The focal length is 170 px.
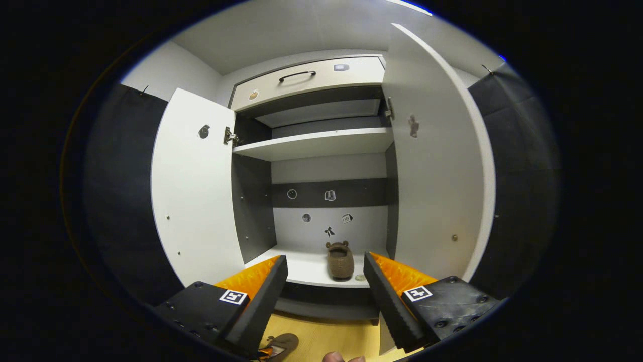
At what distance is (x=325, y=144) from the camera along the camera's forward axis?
457 millimetres

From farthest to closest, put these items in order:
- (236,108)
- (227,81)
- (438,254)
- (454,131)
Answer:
(227,81) > (236,108) > (438,254) > (454,131)

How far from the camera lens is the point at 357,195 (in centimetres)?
64.4

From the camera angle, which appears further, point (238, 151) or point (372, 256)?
point (238, 151)

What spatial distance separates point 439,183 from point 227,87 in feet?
5.267

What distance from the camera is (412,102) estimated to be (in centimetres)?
19.0

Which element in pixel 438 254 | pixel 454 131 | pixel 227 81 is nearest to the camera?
pixel 454 131

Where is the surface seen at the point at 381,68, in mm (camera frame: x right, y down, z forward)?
(179, -401, 340)

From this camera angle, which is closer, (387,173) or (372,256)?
(372,256)

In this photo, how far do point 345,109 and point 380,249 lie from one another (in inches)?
25.31

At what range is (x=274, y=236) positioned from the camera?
27.90 inches

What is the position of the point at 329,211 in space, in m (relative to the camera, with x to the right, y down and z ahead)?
(0.028, 0.129, 0.668)

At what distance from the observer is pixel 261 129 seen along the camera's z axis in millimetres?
604

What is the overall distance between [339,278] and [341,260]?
0.080 metres

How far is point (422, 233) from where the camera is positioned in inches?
7.94

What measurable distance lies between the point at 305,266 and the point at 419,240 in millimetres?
425

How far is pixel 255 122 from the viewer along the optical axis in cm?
54.9

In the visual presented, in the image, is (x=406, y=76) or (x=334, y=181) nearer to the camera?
(x=406, y=76)

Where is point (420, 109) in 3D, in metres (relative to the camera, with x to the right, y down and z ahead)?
(0.138, -0.119, 0.172)

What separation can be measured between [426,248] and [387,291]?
0.158 m

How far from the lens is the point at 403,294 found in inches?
2.46

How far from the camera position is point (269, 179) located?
0.694 m

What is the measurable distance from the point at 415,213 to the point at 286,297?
615mm
